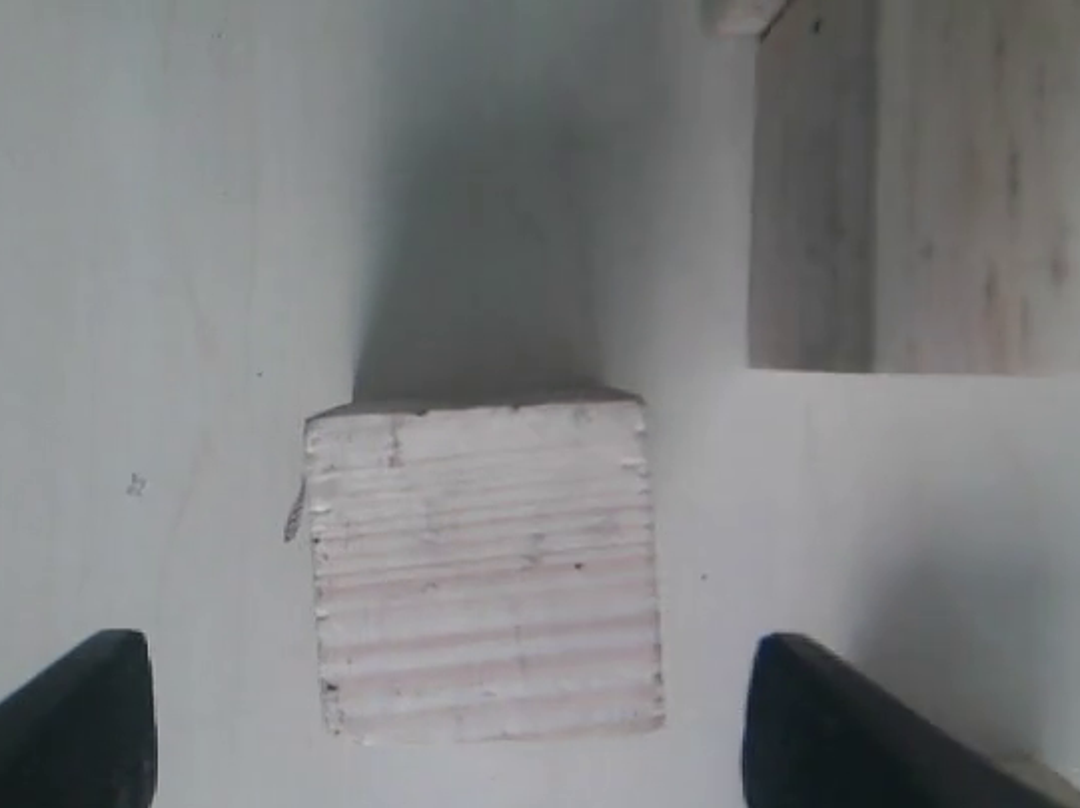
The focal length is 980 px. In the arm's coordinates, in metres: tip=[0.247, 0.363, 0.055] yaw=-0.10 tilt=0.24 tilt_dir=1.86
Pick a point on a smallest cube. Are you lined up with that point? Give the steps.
Smallest cube: at (484, 533)
Spot straight below the gripper: (455, 634)
Error right in the image ≈ 0.004 m
Error up in the image ≈ 0.014 m
Image right, in the arm's axes = (cos(yaw), sin(yaw)) = (cos(-0.10), sin(-0.10)) = (0.995, -0.100)
Image up, in the arm's axes = (-sin(yaw), cos(yaw)) = (0.100, 0.995)
Move = error right * image right + error up * image up = 0.004 * (0.995, -0.100) + 0.014 * (0.100, 0.995) = (0.005, 0.014) m
Target = tip + move = (0.247, 0.363) + (0.005, 0.014) = (0.252, 0.377) m
Distance to move = sqrt(0.005^2 + 0.014^2) = 0.015 m
Lined up (within 0.02 m)? 0.015 < 0.02, so yes
